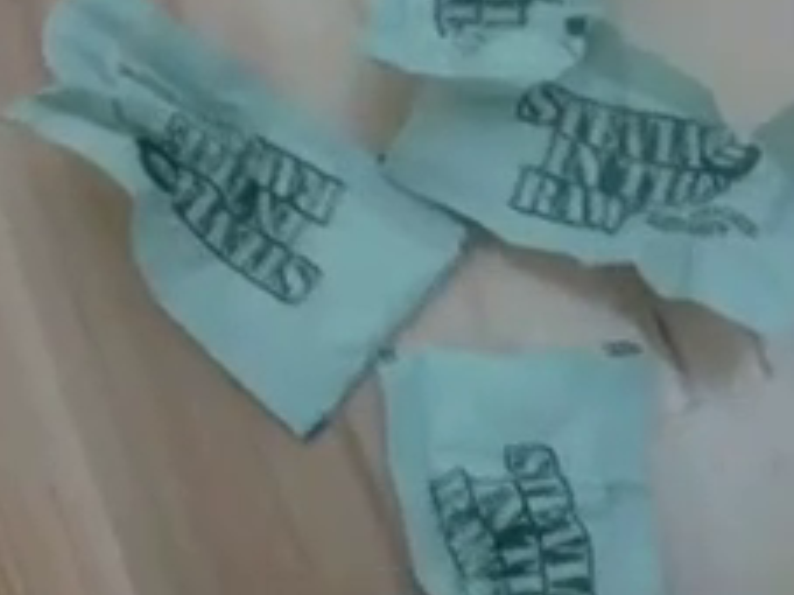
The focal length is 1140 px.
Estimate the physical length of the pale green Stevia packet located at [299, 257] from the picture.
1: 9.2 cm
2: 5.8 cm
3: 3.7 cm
2: 5.8 cm
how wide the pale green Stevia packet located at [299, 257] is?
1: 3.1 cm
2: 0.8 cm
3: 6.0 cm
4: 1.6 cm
1: 3.1 cm
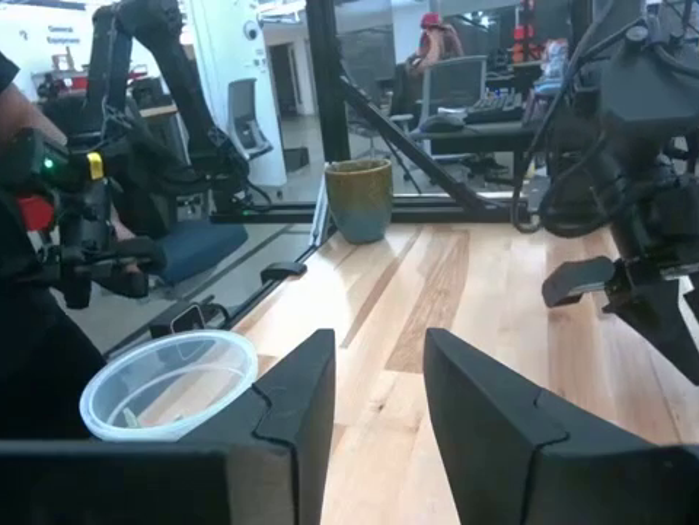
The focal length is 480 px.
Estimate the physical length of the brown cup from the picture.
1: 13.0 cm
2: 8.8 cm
1: 13.0 cm
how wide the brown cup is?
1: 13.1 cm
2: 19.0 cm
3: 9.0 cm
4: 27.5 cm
3: 9.0 cm
